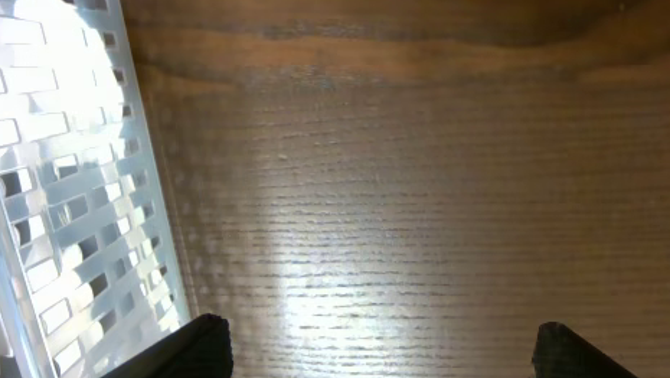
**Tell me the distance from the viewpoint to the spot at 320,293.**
~21.6 centimeters

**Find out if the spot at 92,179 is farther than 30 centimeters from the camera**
no

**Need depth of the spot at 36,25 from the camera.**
~16.4 centimeters

